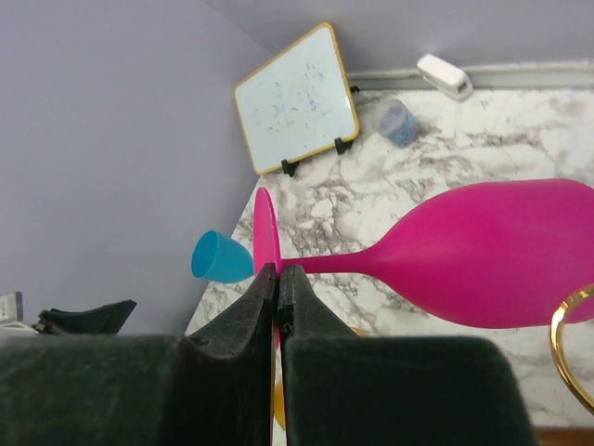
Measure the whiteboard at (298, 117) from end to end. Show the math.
True span: about 21.1 cm
Endpoints: (279, 54), (310, 155)
Apparent span = sqrt((310 - 279)^2 + (155 - 54)^2) = 106 px
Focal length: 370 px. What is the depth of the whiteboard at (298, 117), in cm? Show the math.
Distance from the camera = focal length * true span / apparent span = 370 * 21.1 / 106 = 73.7 cm
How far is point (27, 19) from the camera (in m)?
0.617
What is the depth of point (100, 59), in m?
0.688
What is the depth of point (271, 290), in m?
0.111
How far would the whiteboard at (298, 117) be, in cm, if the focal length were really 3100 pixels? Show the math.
Distance from the camera = focal length * true span / apparent span = 3100 * 21.1 / 106 = 617.1 cm
